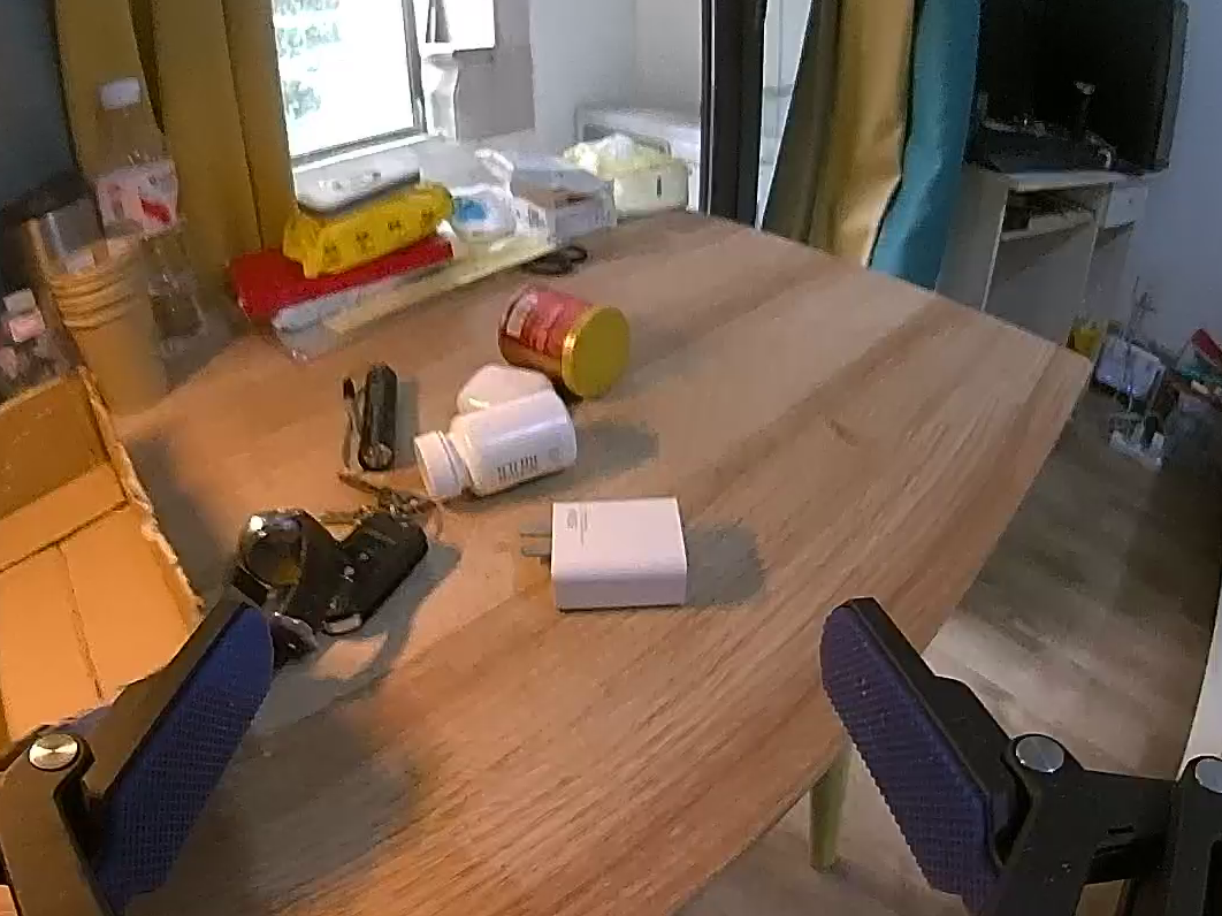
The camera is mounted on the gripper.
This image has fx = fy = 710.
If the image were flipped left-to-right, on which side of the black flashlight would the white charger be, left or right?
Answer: left
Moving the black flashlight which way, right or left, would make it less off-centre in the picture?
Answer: right
